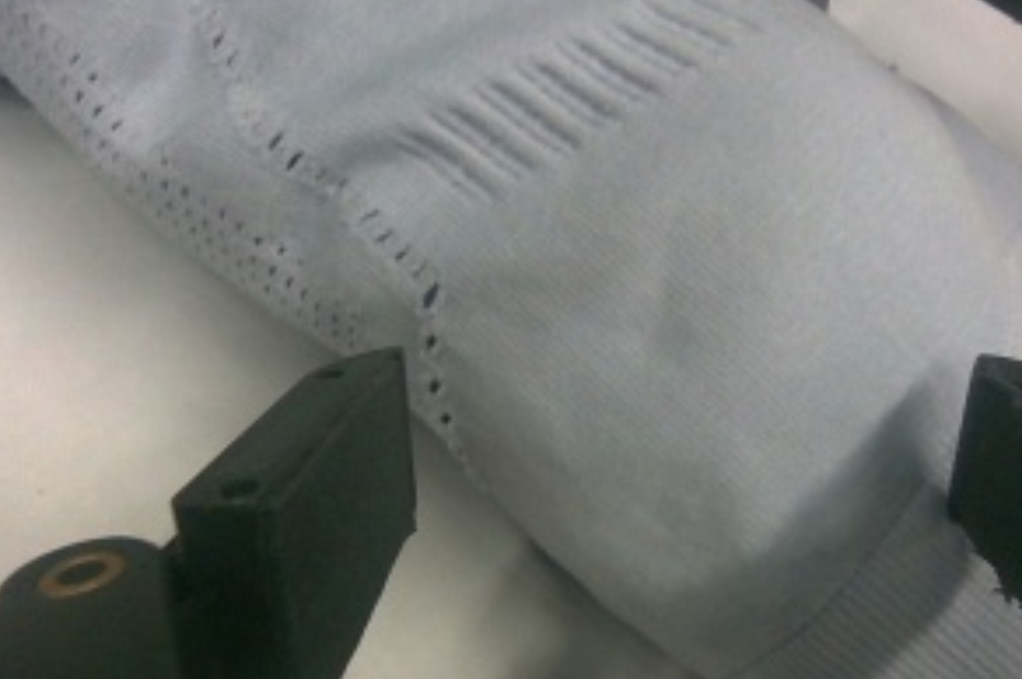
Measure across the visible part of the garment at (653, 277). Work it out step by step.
Actual span ≈ 9.9 cm
Endpoints: (481, 478), (852, 45)
Apparent span = √((852 − 481)² + (478 − 45)²) = 570 px
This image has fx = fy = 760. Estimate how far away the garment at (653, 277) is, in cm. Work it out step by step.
Depth = focal length × actual span ÷ apparent span = 760 × 9.9 ÷ 570 = 13.2 cm
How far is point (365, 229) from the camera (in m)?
0.12
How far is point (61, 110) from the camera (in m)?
0.14
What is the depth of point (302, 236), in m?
0.13
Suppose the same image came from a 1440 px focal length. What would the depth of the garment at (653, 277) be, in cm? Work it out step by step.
Depth = focal length × actual span ÷ apparent span = 1440 × 9.9 ÷ 570 = 25.0 cm
